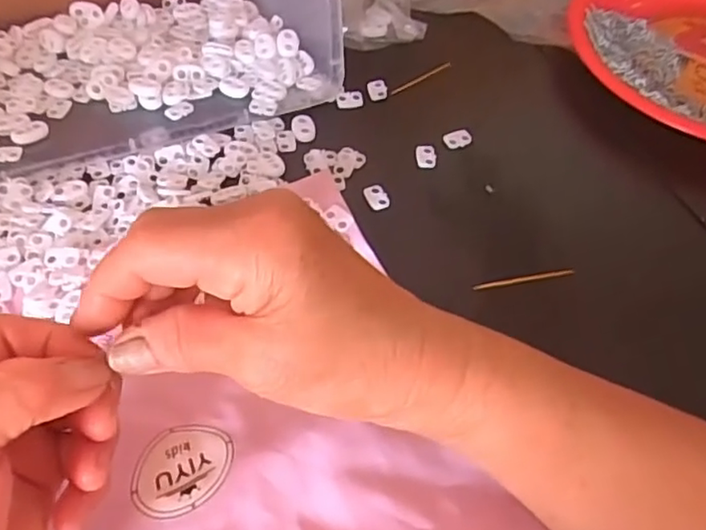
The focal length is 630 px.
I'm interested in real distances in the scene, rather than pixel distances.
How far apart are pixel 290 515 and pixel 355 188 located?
204 mm

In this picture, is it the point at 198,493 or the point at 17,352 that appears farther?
the point at 198,493

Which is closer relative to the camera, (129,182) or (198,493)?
(198,493)

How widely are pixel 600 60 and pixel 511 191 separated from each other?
130 millimetres

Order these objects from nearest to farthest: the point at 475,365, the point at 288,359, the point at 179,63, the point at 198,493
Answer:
the point at 288,359
the point at 475,365
the point at 198,493
the point at 179,63

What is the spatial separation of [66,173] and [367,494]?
267 millimetres

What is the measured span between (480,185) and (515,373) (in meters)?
0.205

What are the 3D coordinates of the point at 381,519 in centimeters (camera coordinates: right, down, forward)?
(1.2, 11.0, 27.2)

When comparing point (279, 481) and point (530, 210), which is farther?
point (530, 210)

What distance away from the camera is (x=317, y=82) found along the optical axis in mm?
435

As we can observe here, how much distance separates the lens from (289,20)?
0.464m

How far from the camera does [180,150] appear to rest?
1.328ft

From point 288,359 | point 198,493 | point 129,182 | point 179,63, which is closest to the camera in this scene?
point 288,359

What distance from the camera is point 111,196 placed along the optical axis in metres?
0.382

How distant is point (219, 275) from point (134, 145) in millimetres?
237

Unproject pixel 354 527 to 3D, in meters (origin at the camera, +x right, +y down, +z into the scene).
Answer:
(0.000, 0.112, 0.268)

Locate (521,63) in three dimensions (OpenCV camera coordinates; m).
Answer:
(0.129, -0.155, 0.484)

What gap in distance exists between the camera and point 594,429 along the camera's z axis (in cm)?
23.3

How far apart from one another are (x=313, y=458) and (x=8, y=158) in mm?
267

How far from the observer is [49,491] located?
24.5cm

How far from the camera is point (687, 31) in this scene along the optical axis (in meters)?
0.505

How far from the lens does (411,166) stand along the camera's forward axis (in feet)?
1.357

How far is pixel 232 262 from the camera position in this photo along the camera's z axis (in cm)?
19.9
